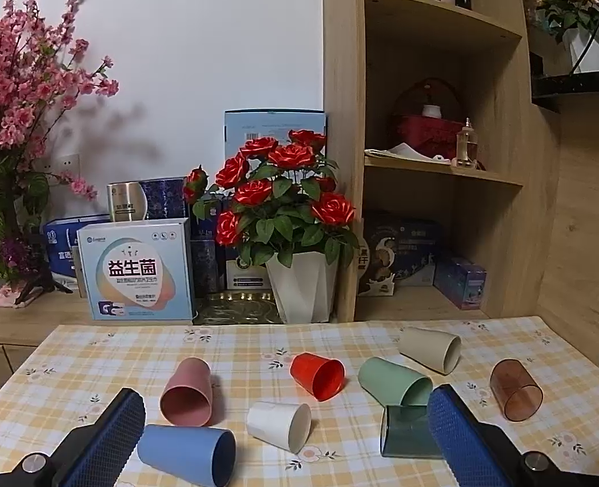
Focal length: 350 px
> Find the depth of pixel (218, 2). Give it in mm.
848
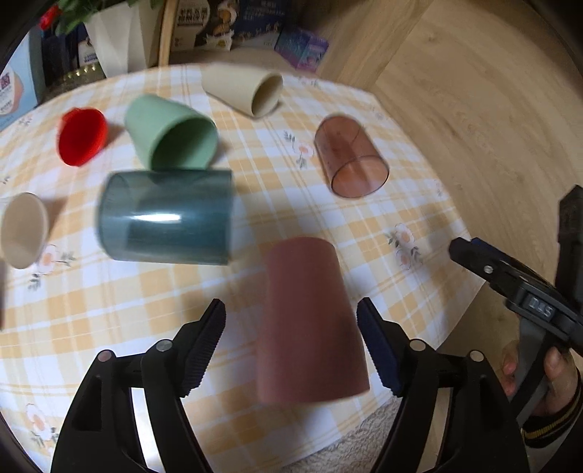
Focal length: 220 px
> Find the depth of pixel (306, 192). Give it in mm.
237
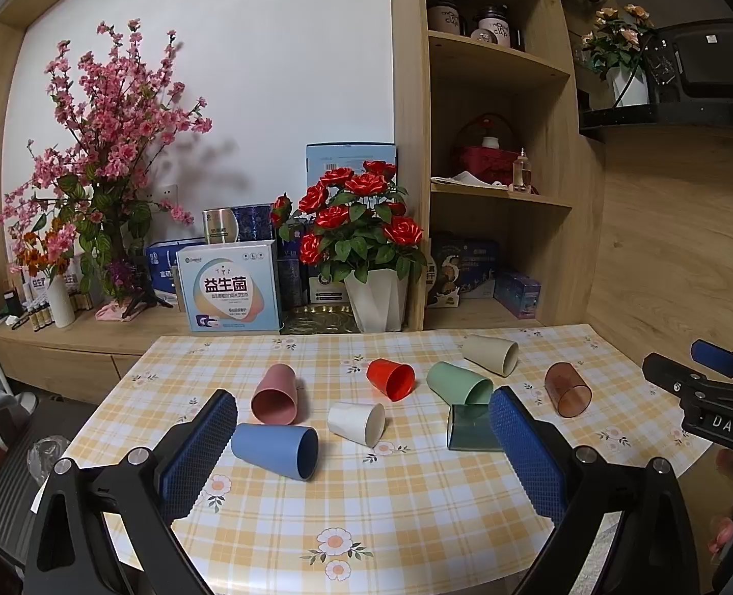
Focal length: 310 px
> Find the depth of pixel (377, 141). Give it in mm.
906
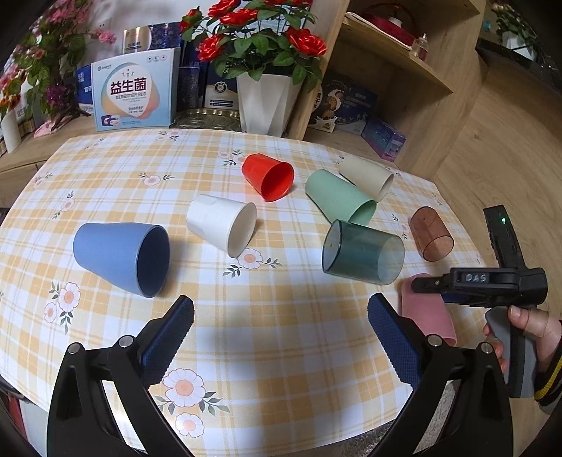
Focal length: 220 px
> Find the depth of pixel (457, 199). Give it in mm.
525
